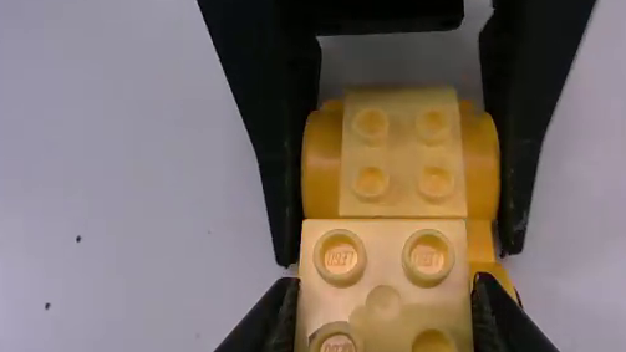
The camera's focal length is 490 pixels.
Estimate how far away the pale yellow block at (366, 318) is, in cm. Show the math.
Actual size ≈ 3.1 cm
Edge pixels: (298, 318), (471, 318)
Size in the image = 471 - 298 = 173 px
Depth = focal length × actual size / size in the image = 490 × 3.1 / 173 = 8.8 cm
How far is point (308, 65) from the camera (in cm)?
15.1
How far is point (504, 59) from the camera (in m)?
0.13
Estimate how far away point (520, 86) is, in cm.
12.2
